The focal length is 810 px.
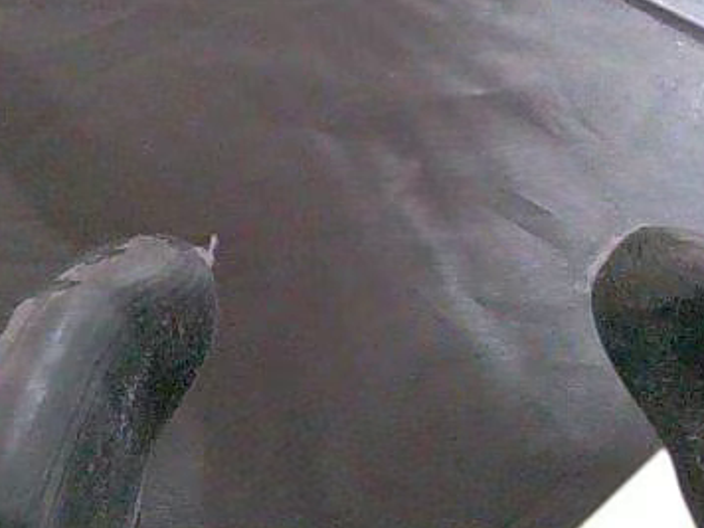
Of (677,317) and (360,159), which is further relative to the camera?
(360,159)

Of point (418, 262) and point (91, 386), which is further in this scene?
point (418, 262)

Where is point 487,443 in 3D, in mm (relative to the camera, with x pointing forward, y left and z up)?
(168, -28, -37)

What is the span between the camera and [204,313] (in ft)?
0.320

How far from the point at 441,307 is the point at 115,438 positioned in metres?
0.131

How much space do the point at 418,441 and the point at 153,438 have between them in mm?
93

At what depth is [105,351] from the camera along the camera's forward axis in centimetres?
7.1

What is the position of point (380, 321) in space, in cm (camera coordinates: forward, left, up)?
(19.3, -0.7, -1.4)

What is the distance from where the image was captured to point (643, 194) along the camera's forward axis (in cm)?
23.5

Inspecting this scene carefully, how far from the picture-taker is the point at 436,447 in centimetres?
16.8

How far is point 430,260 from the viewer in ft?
0.683

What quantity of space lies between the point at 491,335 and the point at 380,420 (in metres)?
0.035

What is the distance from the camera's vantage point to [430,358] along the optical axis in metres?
0.184

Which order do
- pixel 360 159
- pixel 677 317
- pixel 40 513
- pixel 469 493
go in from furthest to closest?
pixel 360 159 → pixel 469 493 → pixel 677 317 → pixel 40 513

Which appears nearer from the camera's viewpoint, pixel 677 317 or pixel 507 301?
pixel 677 317

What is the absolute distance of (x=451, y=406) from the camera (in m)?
0.174

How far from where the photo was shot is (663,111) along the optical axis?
268 millimetres

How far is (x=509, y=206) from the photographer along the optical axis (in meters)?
0.226

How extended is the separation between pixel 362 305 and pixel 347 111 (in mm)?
80

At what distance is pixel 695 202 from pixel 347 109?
0.107 m

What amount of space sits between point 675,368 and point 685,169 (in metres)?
0.178

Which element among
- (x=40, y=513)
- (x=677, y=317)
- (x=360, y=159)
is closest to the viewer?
(x=40, y=513)

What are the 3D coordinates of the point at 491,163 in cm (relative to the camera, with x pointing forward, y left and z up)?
(23.9, -4.2, 3.0)
